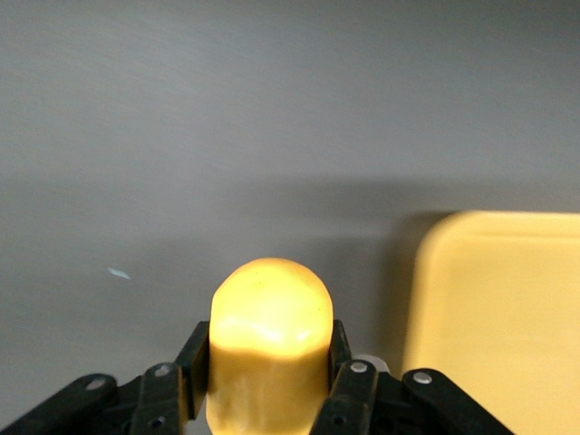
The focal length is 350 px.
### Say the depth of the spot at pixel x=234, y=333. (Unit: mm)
approx. 134 mm

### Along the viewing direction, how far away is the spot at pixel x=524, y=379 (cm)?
approx. 29.4 cm

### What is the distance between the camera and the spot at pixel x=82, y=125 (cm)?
approx. 24.0 cm

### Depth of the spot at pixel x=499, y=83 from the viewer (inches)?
approx. 9.5 in

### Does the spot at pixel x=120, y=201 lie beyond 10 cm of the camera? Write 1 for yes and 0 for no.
1

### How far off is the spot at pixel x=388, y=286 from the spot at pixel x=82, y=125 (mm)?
approx. 252 mm

